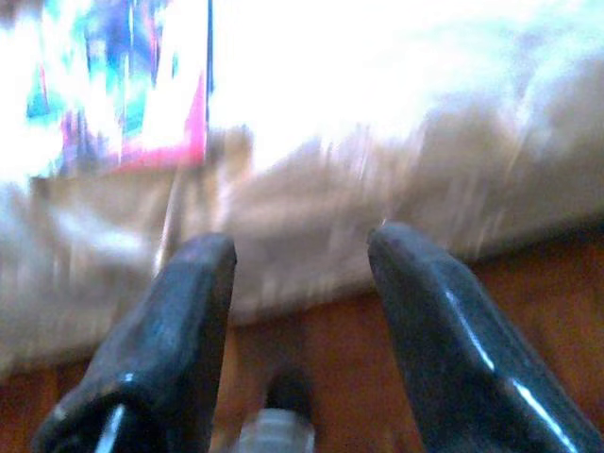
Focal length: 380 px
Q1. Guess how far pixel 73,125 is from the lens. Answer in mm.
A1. approximately 301 mm

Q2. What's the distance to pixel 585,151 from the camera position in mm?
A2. approximately 341 mm

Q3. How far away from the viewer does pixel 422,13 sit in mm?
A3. approximately 329 mm

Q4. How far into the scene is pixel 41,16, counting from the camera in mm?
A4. approximately 339 mm

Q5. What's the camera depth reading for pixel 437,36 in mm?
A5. approximately 321 mm

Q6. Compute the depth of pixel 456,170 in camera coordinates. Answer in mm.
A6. approximately 333 mm

